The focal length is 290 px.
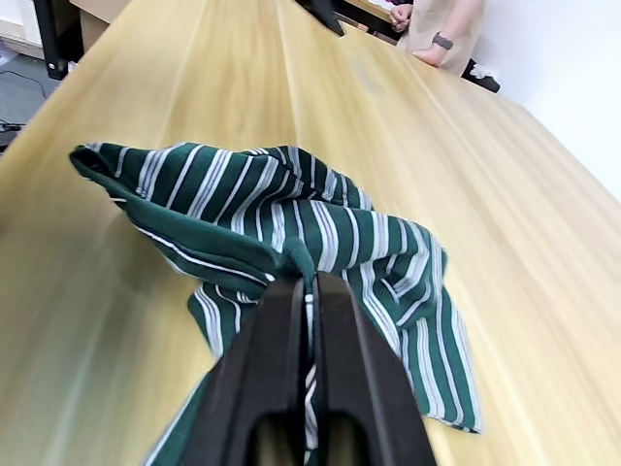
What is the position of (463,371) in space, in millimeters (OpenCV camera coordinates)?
(105, 83, 204)

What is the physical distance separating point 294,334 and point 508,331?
27.9 cm

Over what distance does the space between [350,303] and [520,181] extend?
585mm

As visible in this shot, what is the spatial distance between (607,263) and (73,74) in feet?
2.339

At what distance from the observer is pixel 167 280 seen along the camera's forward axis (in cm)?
18.7

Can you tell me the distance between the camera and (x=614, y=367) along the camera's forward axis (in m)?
0.295

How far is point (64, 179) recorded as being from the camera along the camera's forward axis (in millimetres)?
202

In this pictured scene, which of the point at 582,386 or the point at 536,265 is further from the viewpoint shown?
the point at 536,265

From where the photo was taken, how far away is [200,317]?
0.169 m

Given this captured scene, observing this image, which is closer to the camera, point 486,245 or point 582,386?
point 582,386

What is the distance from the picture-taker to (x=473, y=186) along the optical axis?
435 mm

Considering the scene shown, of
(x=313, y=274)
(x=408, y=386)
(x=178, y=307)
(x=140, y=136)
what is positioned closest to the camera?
(x=408, y=386)

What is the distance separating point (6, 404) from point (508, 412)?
30.4 centimetres

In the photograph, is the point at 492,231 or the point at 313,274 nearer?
the point at 313,274

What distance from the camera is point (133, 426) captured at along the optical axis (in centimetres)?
14.2

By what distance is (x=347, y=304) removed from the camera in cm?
7.4

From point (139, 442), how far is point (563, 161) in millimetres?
928

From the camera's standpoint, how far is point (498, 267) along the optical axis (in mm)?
327

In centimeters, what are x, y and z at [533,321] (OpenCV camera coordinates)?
(22.0, 7.0, 29.1)

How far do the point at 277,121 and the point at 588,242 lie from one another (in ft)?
1.671

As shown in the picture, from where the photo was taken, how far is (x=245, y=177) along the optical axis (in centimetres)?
19.8

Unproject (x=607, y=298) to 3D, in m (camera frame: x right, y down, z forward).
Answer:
(0.385, 0.061, 0.376)

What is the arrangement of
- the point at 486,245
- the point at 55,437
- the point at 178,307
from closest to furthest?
the point at 55,437, the point at 178,307, the point at 486,245
